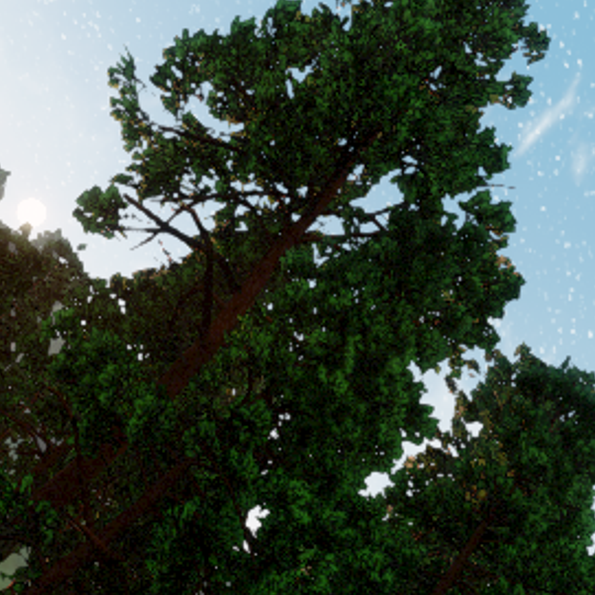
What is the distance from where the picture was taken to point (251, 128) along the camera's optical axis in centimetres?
2653

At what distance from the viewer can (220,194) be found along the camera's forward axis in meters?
32.4

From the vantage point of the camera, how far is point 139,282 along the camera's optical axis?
3820 centimetres

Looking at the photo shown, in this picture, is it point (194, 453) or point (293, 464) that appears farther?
point (293, 464)

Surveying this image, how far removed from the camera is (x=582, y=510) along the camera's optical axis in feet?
72.0

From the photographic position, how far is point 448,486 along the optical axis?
77.9 feet

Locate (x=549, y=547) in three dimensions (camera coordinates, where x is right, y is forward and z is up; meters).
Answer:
(6.72, 20.11, -6.71)

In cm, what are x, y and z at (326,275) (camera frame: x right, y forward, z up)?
(90, 2429, 80)

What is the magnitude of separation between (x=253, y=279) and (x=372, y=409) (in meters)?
9.98

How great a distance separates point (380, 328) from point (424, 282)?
381 cm

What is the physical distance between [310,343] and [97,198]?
17.9 metres

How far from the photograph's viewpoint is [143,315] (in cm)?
4139

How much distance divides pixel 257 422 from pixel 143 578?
636 inches

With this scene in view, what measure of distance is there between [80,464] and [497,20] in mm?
28559

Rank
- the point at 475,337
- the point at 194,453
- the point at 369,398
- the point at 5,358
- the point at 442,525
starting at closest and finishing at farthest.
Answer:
the point at 194,453 < the point at 369,398 < the point at 442,525 < the point at 475,337 < the point at 5,358

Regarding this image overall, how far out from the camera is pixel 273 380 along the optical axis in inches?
808

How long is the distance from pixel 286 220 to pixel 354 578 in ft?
55.3

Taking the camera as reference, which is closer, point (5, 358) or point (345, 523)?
point (345, 523)

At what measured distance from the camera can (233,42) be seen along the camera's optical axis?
24.6 m

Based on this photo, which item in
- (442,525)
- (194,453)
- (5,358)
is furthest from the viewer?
(5,358)

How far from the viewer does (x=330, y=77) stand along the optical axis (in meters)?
28.8

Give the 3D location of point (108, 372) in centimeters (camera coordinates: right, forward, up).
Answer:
(-531, 1933, -206)

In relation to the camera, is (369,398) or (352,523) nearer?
(352,523)
